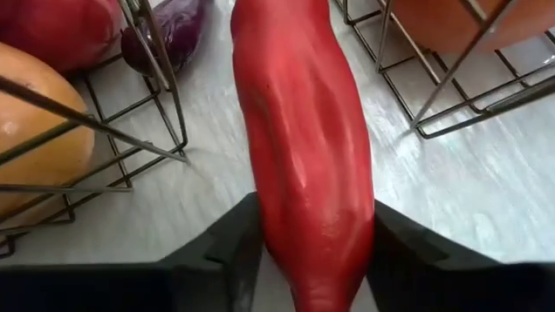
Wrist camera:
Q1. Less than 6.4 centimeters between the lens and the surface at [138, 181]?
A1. Nope.

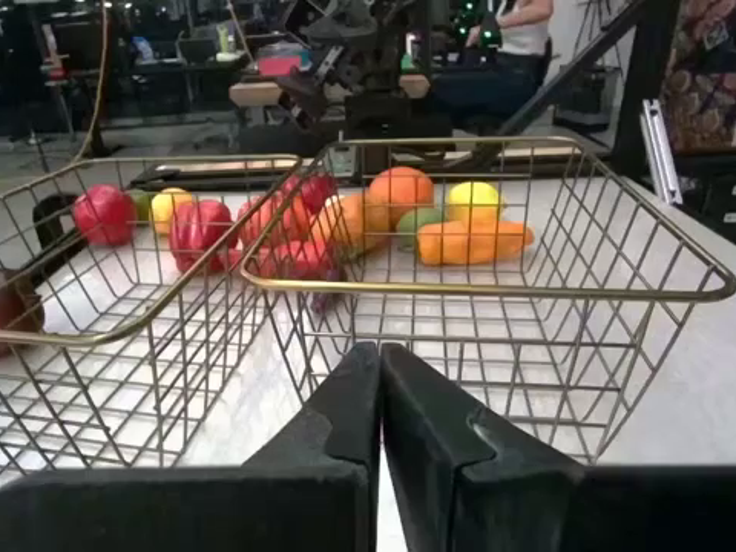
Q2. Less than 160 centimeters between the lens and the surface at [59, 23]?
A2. Nope.

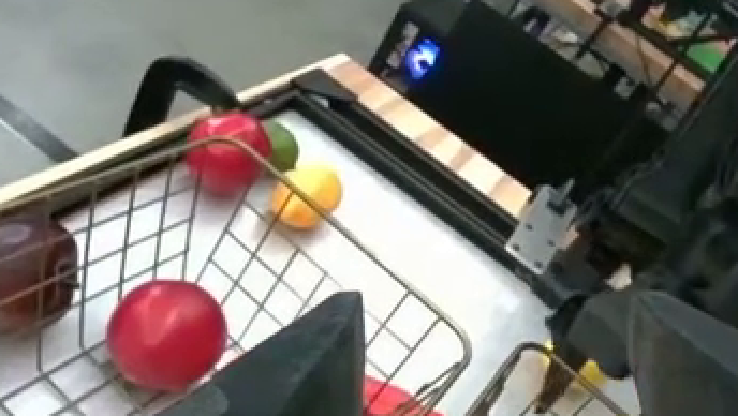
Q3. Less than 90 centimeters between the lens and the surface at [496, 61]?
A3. Nope.

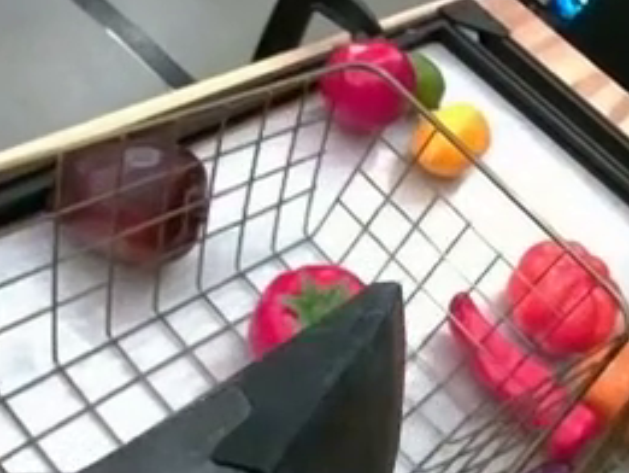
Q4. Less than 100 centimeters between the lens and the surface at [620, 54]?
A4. Nope.

